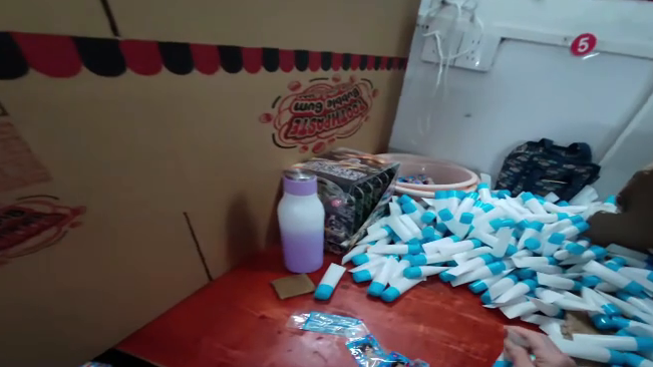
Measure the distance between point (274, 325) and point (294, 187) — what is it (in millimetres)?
280

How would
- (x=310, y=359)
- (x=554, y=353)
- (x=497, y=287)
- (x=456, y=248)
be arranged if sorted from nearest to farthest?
(x=554, y=353) → (x=310, y=359) → (x=497, y=287) → (x=456, y=248)

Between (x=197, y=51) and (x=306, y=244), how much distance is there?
1.128 ft

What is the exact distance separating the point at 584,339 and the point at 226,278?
0.62 metres

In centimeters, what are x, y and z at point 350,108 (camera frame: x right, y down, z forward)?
(6.1, -20.5, 77.8)

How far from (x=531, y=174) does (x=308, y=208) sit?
22.28 inches

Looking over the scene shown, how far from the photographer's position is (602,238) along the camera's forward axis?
1.872ft

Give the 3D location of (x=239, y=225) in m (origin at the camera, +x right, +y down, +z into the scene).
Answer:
(-0.145, 0.098, 0.579)

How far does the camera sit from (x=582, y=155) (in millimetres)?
717

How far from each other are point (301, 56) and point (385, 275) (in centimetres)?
47.5

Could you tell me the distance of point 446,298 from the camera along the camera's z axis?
50.8 centimetres

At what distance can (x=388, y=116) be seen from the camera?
3.242ft

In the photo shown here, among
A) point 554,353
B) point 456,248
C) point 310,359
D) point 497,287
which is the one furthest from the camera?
point 456,248

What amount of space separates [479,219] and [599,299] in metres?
0.31

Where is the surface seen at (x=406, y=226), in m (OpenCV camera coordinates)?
(0.171, 0.117, 0.669)

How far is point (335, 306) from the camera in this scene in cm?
49.9

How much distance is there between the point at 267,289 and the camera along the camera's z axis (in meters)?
0.54

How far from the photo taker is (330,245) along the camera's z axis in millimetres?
652

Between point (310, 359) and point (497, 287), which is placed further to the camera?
point (497, 287)

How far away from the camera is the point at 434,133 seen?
3.020ft

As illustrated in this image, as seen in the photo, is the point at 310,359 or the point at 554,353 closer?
the point at 554,353

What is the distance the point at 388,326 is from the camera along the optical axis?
1.485 feet
